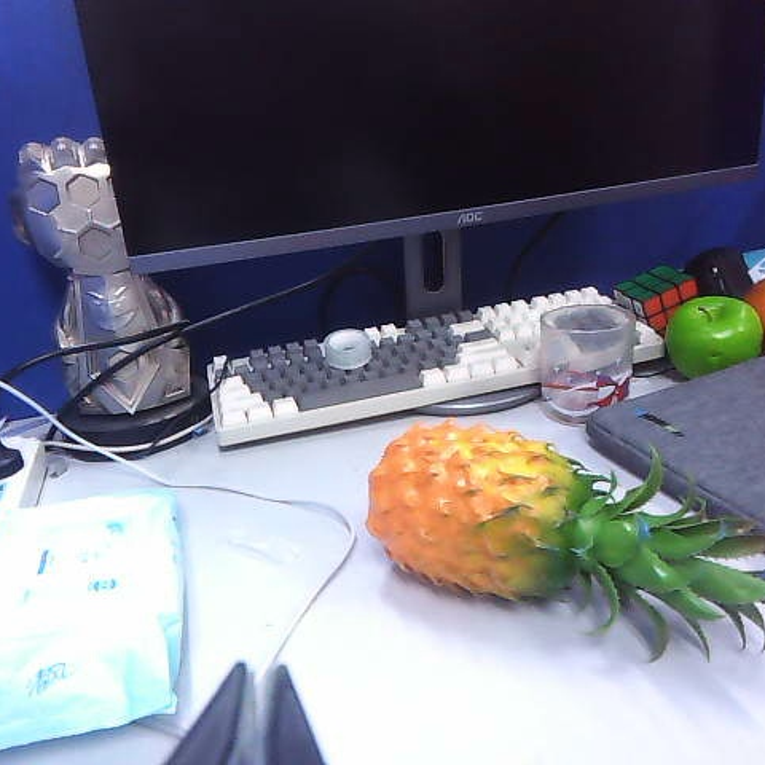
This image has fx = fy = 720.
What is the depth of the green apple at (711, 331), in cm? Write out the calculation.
True size ~ 7.3 cm
Edge pixels: (701, 296), (723, 368)
Apparent size = sqrt((723 - 701)**2 + (368 - 296)**2) = 75 px
Distance = focal length * true size / apparent size = 720 * 7.3 / 75 = 70.1 cm
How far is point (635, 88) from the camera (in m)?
0.659
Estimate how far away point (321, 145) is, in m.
0.611
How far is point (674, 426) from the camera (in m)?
0.561
